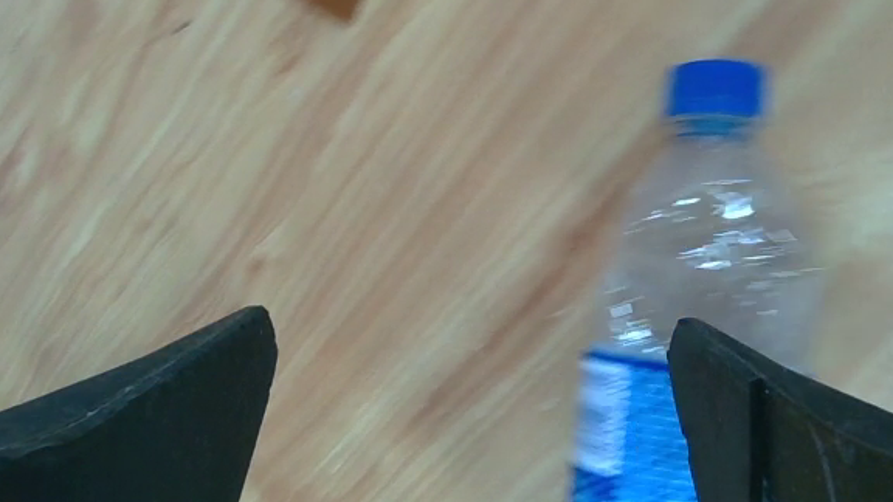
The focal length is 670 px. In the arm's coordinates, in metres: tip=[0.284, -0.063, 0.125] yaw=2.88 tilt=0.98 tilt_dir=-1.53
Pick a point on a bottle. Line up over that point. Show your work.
Bottle: at (709, 259)
Spot straight below the gripper: (604, 302)
Gap right in the picture ≈ 0.044 m
Gap up in the picture ≈ 0.015 m
Picture right, in the arm's axes = (cos(yaw), sin(yaw)) = (cos(2.88), sin(2.88)) = (-0.966, 0.259)
Picture up, in the arm's axes = (-sin(yaw), cos(yaw)) = (-0.259, -0.966)
Move = gap right · picture right + gap up · picture up = 0.044 · (-0.966, 0.259) + 0.015 · (-0.259, -0.966) = (-0.046, -0.003) m
Target = tip + move = (0.284, -0.063) + (-0.046, -0.003) = (0.238, -0.066) m
Distance to move = √((-0.046)² + (-0.003)²) = 0.046 m
Lined up before moving (within 0.02 m)? 0.046 ≥ 0.02, so no
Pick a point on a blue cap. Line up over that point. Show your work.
Blue cap: at (713, 84)
Spot straight below the gripper: (604, 302)
Gap right in the picture ≈ 0.045 m
Gap up in the picture ≈ 0.068 m
Picture right, in the arm's axes = (cos(yaw), sin(yaw)) = (cos(2.88), sin(2.88)) = (-0.966, 0.259)
Picture up, in the arm's axes = (-sin(yaw), cos(yaw)) = (-0.259, -0.966)
Move = gap right · picture right + gap up · picture up = 0.045 · (-0.966, 0.259) + 0.068 · (-0.259, -0.966) = (-0.061, -0.054) m
Target = tip + move = (0.284, -0.063) + (-0.061, -0.054) = (0.223, -0.117) m
Distance to move = √((-0.061)² + (-0.054)²) = 0.081 m
Lined up before moving (within 0.02 m)? 0.081 ≥ 0.02, so no
